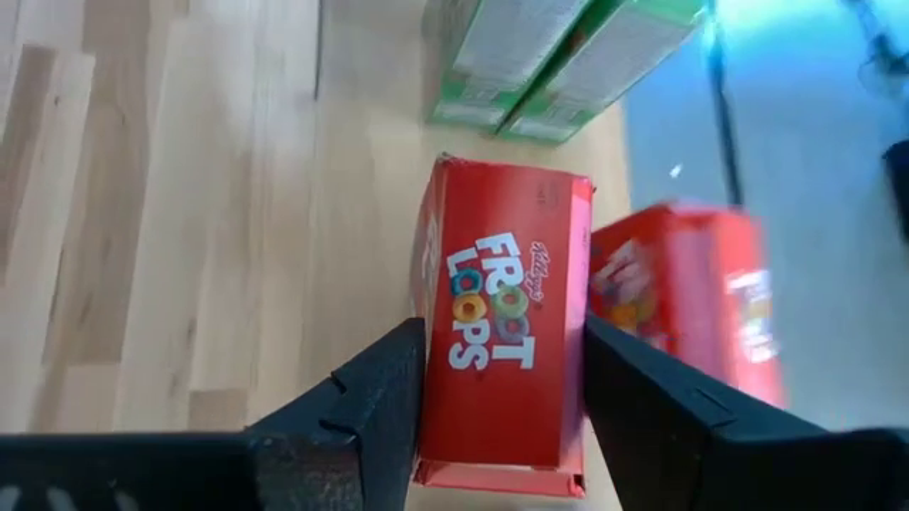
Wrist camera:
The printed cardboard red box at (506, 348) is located 1.6 cm from the end effector's fingertips.
